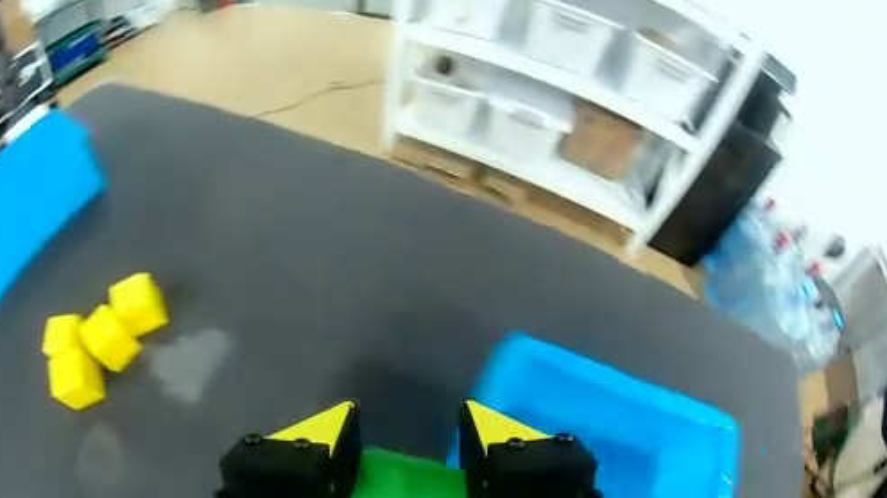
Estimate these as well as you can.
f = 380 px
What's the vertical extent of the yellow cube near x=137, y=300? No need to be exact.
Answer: approx. 28mm
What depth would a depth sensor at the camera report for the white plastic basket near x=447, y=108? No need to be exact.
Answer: approx. 1282mm
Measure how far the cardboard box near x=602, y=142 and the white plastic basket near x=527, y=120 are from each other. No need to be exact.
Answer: approx. 314mm
